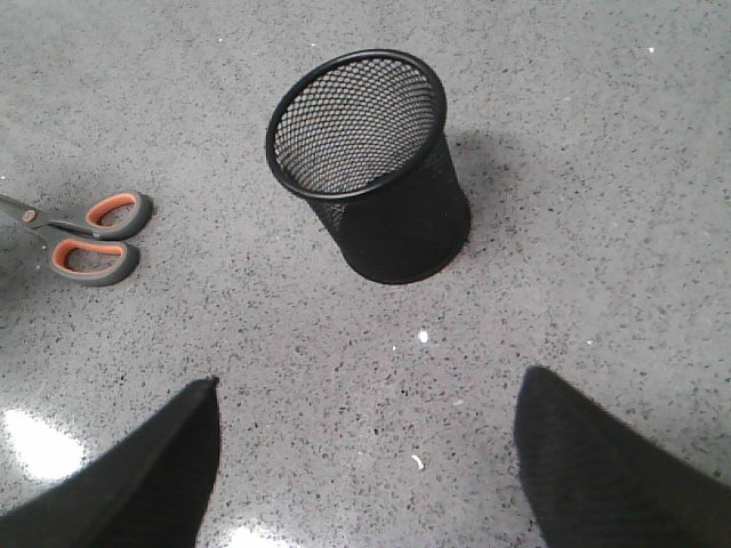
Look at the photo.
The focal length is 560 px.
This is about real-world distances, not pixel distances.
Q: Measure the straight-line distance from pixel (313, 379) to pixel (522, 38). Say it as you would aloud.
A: Two hundred sixty-seven millimetres
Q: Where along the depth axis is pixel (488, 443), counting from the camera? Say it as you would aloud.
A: Two hundred sixty-nine millimetres
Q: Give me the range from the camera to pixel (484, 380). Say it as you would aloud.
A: Two hundred eighty-three millimetres
